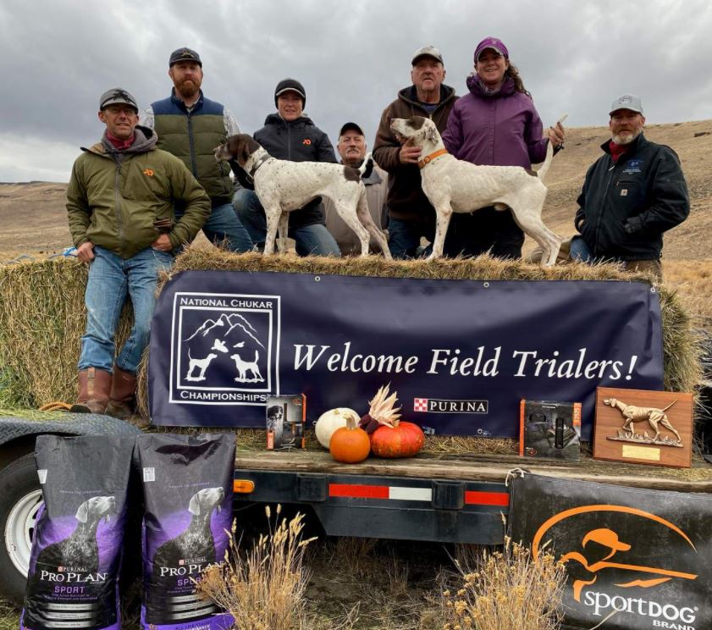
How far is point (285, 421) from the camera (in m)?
3.326
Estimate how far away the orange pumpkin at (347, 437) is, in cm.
304.3
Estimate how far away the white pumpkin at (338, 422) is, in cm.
323.6
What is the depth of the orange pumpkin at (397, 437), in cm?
313.9
